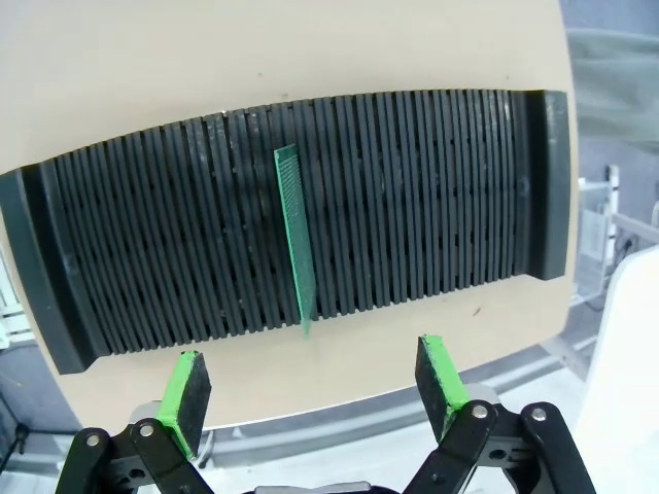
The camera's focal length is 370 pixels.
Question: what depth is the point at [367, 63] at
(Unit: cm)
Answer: It's 27.3cm away.

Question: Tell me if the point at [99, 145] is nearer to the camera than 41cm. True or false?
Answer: true

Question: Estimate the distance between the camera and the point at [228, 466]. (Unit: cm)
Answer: 137.2cm or so.

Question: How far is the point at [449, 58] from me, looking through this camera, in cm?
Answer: Its depth is about 28.2cm.

